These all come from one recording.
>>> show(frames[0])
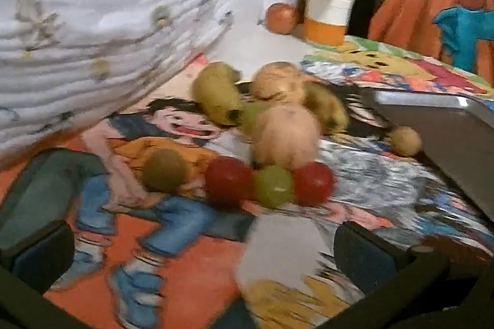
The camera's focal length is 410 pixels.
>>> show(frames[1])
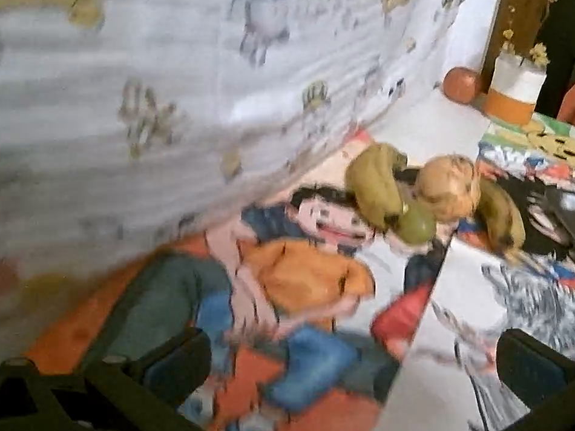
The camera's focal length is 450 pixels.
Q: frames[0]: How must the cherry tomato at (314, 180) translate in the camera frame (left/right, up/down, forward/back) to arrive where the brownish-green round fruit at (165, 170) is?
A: 3.7 inches left; 0.3 inches up; 0.2 inches back
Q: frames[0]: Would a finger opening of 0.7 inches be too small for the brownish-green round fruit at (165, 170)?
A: yep
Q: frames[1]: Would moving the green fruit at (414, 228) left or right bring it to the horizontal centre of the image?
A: left
